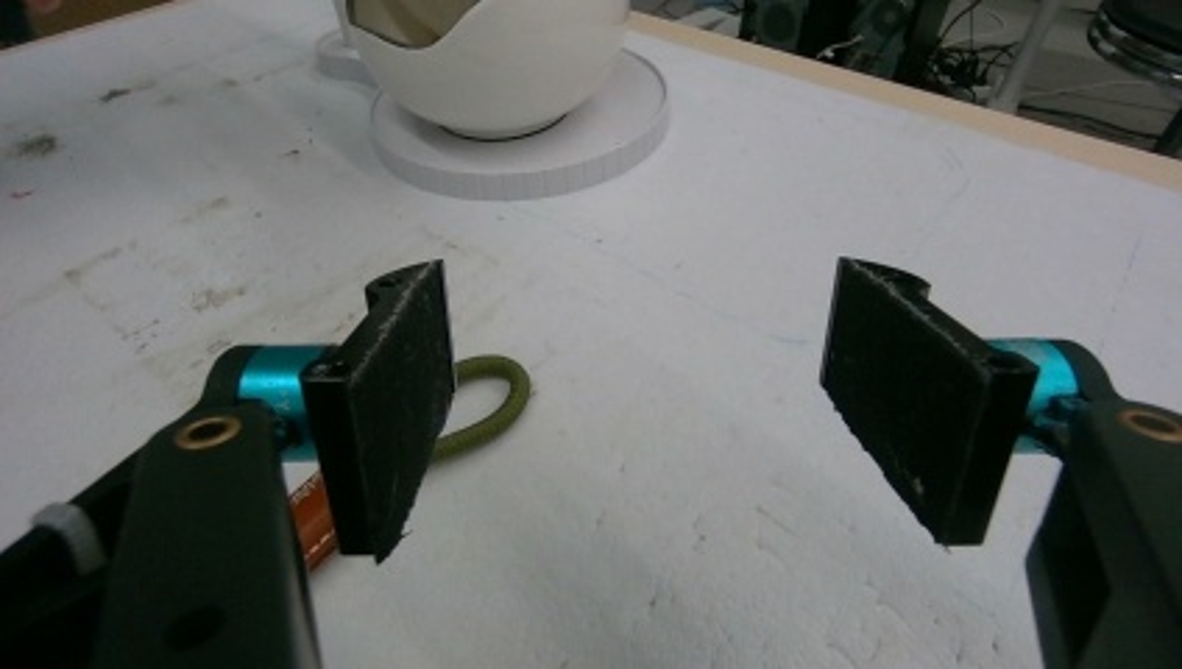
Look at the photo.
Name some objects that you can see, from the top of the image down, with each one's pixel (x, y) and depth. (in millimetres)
1. white round base plate: [338, 59], 392 mm
2. white round bowl: [505, 68], 259 mm
3. white round base plate: [623, 124], 315 mm

